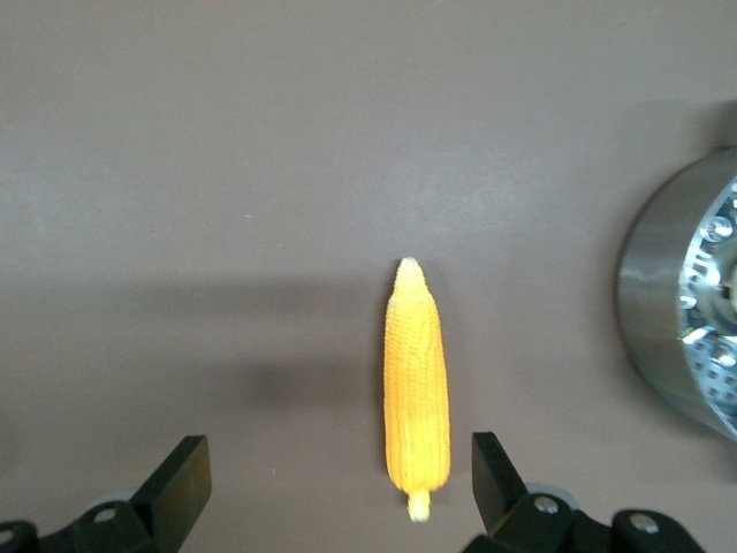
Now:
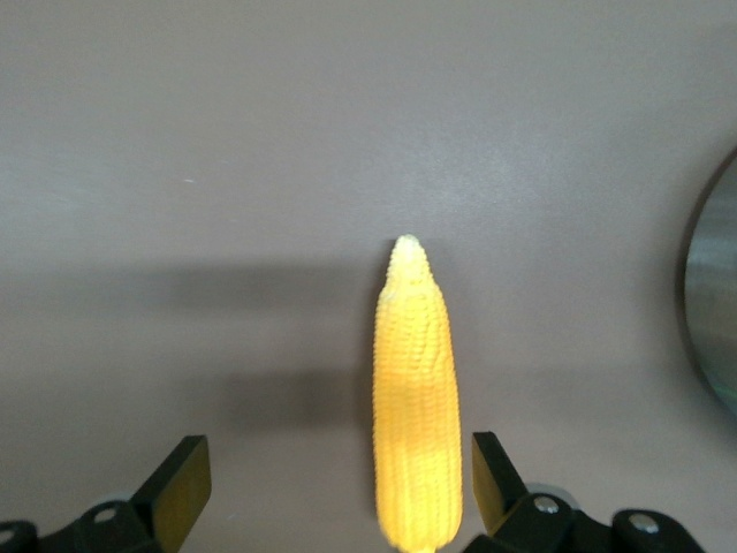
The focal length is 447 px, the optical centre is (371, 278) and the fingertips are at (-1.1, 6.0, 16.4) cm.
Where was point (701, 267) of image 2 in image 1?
[630, 280]
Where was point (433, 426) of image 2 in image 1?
[427, 397]
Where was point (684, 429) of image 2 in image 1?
[624, 407]
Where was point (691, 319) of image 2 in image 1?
[623, 321]
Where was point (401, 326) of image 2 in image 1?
[404, 323]
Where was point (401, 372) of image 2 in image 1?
[403, 357]
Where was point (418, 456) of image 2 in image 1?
[416, 420]
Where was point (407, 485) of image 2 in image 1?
[408, 441]
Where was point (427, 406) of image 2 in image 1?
[423, 382]
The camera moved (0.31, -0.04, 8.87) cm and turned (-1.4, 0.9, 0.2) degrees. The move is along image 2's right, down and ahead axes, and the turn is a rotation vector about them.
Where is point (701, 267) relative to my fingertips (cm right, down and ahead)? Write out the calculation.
In image 1: (630, 280)
Lens distortion: small
With the camera's turn undone = (630, 280) rotated by (1.4, -0.9, -0.2) degrees = (621, 268)
Shift in x = 621 - 701 = -80 px
Pixels from centre = 621 - 371 = 250 px
Depth = (focal length · move right - pixels from centre · move ahead) / shift = (447 · 0.31 - 250 · 8.87) / (-80) = (138.57 - 2217.5) / (-80) = -2078.93 / (-80) = 26.0 cm
Right of the camera ≈ 19.5 cm
Down from the camera ≈ -0.6 cm
From the fingertips = (right, down, depth) - fingertips = (19.5, -0.6, 26.0) - (-1.1, 6.0, 16.4) = (20.6, -6.6, 9.6) cm
Between the fingers? no
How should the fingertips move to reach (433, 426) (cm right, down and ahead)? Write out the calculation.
In image 1: (427, 397)
Lens distortion: small
With the camera's turn undone = (427, 397) rotated by (1.4, -0.9, -0.2) degrees = (420, 385)
Shift in y = 385 - 426 = -41 px
Pixels from centre = 385 - 278 = 107 px
Depth = (focal length · move down - pixels from centre · move ahead) / shift = (447 · (-0.04) - 107 · 8.87) / (-41) = (-17.88 - 949.09) / (-41) = -966.97 / (-41) = 23.6 cm
Right of the camera = (x - centre x) · depth / focal length = (433 - 371) · 23.6 / 447 = 3.3 cm
Down from the camera = (y - centre y) · depth / focal length = (426 - 278) · 23.6 / 447 = 7.8 cm
From the fingertips = (right, down, depth) - fingertips = (3.3, 7.8, 23.6) - (-1.1, 6.0, 16.4) = (4.4, 1.8, 7.2) cm
Between the fingers? no
